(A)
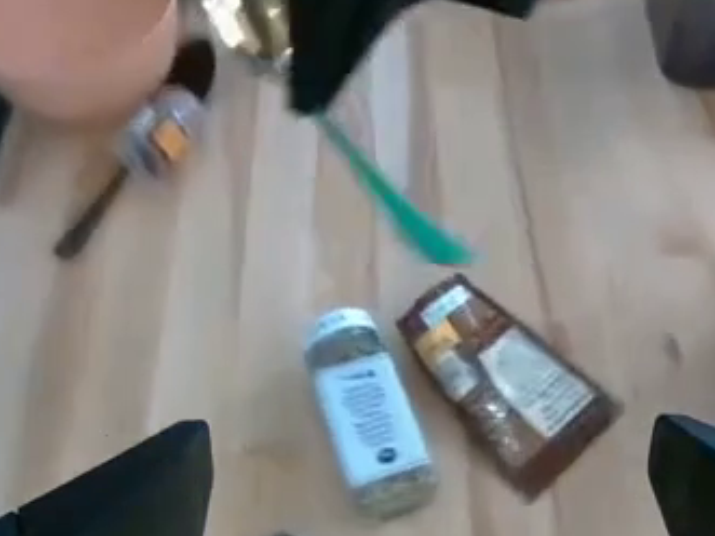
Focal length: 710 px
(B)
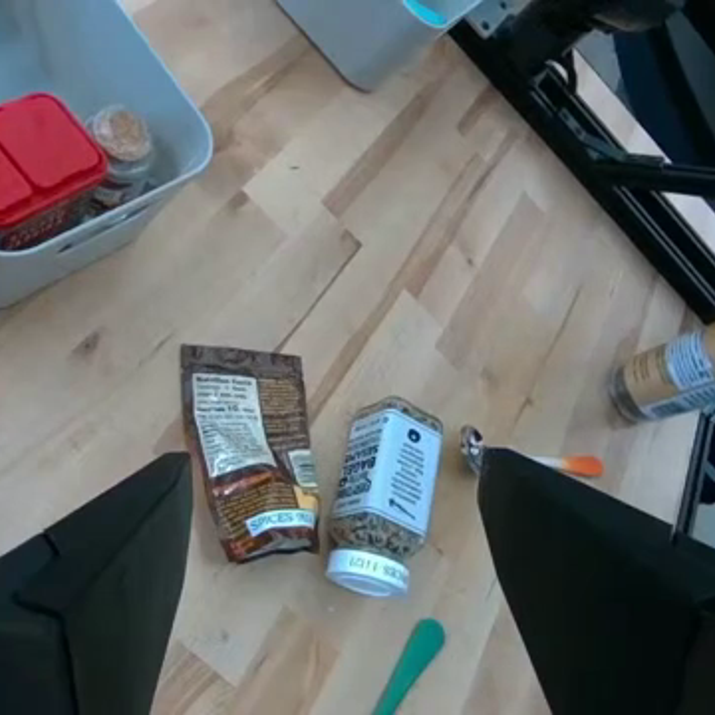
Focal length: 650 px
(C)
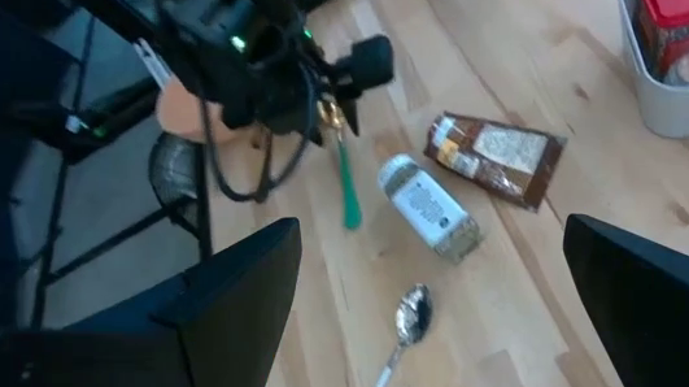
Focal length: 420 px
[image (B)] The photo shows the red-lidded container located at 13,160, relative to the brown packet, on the left.
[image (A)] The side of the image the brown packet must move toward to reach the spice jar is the left.
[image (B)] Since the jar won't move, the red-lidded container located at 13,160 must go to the right in the image to meet it.
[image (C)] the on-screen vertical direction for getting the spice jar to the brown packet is up
